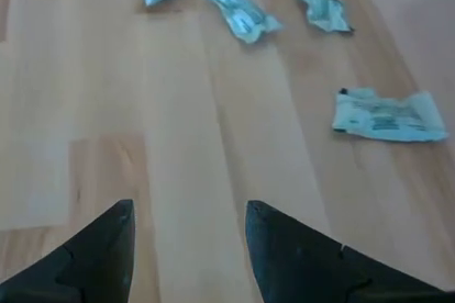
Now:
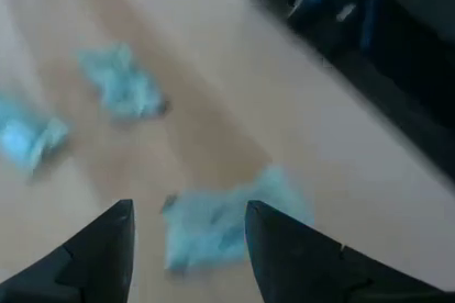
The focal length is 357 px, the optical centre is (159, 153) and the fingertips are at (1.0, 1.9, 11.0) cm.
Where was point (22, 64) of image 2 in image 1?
out of view
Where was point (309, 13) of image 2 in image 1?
out of view
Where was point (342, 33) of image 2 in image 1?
out of view
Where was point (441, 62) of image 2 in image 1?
out of view
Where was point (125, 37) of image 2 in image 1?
out of view
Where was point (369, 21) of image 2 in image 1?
out of view
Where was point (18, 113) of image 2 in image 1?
[246, 5]
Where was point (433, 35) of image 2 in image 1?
out of view
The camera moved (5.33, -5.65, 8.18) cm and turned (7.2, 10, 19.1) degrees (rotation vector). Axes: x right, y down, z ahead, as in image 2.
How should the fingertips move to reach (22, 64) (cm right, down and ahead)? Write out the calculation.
In image 1: out of view, so can't triangulate
Depth ≈ 19.7 cm
Right of the camera = (x - centre x) · depth / focal length = (22 - 159) · 19.7 / 357 = -7.6 cm
Down from the camera = (y - centre y) · depth / focal length = (64 - 153) · 19.7 / 357 = -4.9 cm
From the fingertips = (right, down, depth) - fingertips = (-7.6, -4.9, 19.7) - (1.0, 1.9, 11.0) = (-8.6, -6.8, 8.7) cm
Between the fingers? no
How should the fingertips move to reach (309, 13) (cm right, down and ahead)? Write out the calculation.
In image 1: out of view, so can't triangulate
Depth ≈ 18.8 cm
Right of the camera = (x - centre x) · depth / focal length = (309 - 159) · 18.8 / 357 = 7.9 cm
Down from the camera = (y - centre y) · depth / focal length = (13 - 153) · 18.8 / 357 = -7.4 cm
From the fingertips = (right, down, depth) - fingertips = (7.9, -7.4, 18.8) - (1.0, 1.9, 11.0) = (6.9, -9.3, 7.8) cm
Between the fingers? no
